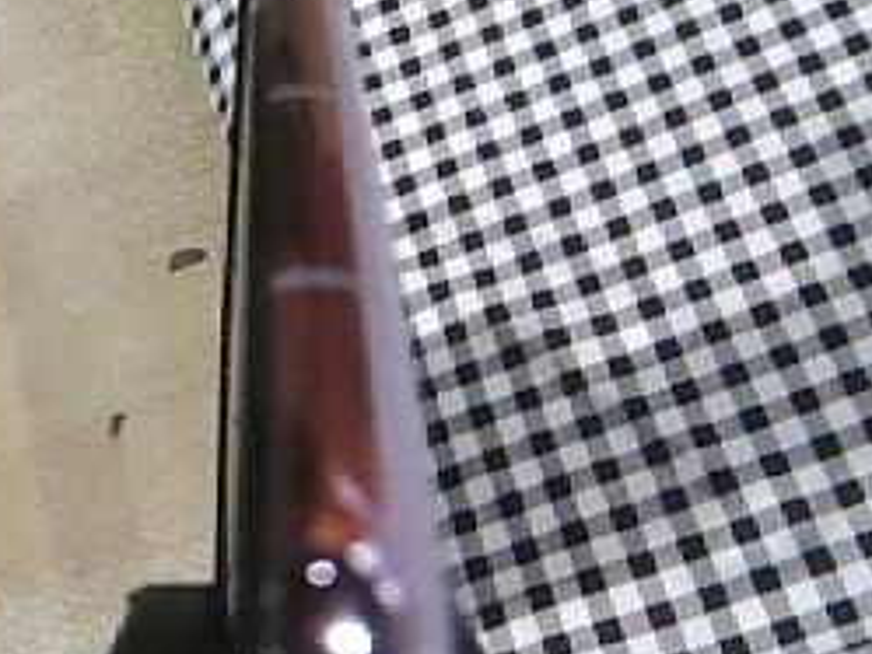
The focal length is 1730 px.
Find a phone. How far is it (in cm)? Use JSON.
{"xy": [295, 197], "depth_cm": 10.7}
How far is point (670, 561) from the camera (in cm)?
65.6
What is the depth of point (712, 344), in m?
0.694
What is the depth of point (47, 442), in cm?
137.0
